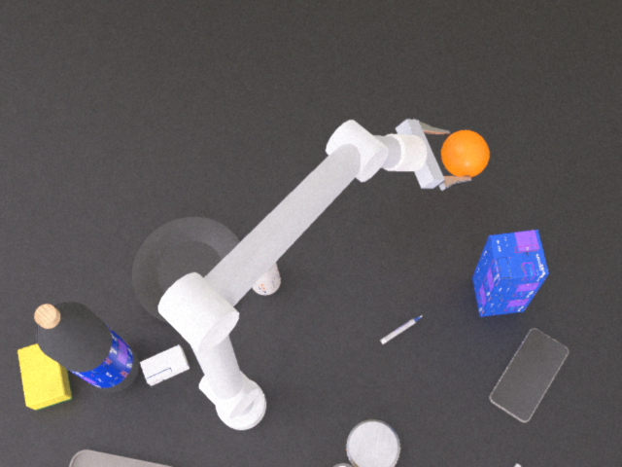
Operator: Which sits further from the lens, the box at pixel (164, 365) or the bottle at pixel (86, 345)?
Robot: Out of the bottle at pixel (86, 345) and the box at pixel (164, 365), the one further from the camera is the box.
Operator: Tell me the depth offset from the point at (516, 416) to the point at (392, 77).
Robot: The front-to-back separation from the point at (516, 416) back to the point at (392, 77) is 0.28 meters.
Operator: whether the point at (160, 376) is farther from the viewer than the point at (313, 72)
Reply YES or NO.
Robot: NO.
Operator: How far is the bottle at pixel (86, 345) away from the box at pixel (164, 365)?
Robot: The real-world distance between the bottle at pixel (86, 345) and the box at pixel (164, 365) is approximately 0.22 meters.
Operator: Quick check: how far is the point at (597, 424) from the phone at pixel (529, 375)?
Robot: The straight-line distance between the point at (597, 424) and the phone at pixel (529, 375) is 0.13 meters.
